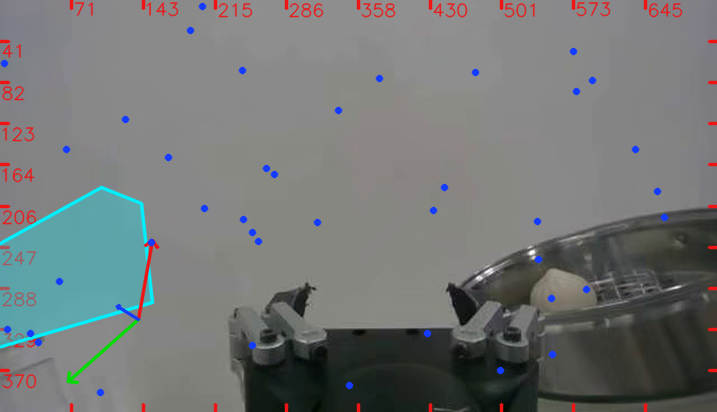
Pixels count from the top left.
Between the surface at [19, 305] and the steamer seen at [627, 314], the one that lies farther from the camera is the surface at [19, 305].
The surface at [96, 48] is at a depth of 54.0 centimeters.
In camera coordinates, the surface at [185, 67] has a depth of 56.4 centimeters.
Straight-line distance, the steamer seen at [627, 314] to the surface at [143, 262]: 60.8 centimeters.
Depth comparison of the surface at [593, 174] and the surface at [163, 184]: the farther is the surface at [593, 174].
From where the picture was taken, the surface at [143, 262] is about 56.6 centimeters away.
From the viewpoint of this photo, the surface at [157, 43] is 55.4 centimeters away.
